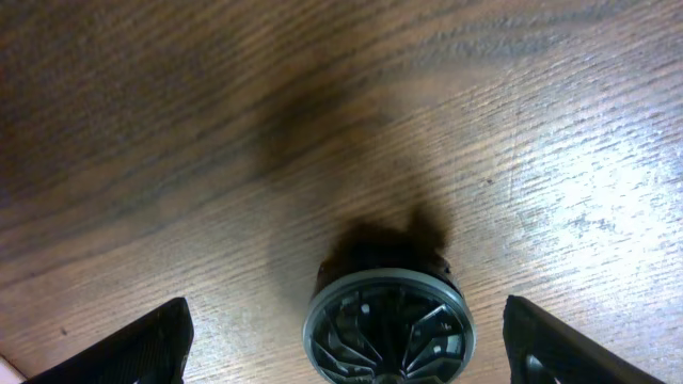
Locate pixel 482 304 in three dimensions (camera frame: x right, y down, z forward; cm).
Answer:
(5.2, 4.1, 12.3)

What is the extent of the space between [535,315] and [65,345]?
182 mm

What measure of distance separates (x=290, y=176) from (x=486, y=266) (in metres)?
0.07

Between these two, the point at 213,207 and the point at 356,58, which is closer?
the point at 356,58

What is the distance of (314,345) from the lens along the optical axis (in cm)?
10.5

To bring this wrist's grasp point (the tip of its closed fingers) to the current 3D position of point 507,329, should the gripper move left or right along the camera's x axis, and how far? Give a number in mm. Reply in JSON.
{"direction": "right", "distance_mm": 45}

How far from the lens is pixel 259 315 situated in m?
0.13

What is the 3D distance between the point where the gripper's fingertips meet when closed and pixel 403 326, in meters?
0.02

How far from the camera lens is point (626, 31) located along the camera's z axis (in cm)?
8.6

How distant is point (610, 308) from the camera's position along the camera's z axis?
0.12m

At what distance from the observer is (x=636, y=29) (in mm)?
86

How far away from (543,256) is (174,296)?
0.13 meters

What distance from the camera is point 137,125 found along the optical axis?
10.6cm

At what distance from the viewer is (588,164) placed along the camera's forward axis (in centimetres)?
10.0

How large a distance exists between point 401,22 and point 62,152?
0.11m

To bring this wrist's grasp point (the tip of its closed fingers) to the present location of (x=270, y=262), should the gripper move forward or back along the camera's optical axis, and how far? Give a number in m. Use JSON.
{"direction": "forward", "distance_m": 0.028}

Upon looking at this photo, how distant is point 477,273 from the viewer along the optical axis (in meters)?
0.12

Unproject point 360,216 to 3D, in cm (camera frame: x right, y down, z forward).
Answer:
(0.7, 0.8, 11.3)

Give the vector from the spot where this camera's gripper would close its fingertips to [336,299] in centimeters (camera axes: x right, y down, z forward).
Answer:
(0.0, -0.4, 0.4)

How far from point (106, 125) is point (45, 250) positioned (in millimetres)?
61

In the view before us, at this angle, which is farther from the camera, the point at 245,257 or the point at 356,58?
the point at 245,257

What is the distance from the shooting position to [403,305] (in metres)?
0.10

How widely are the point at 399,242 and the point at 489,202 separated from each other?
0.03 metres

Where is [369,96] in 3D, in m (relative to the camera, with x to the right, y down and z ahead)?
(0.009, -0.027, 0.098)

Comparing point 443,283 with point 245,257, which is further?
point 245,257
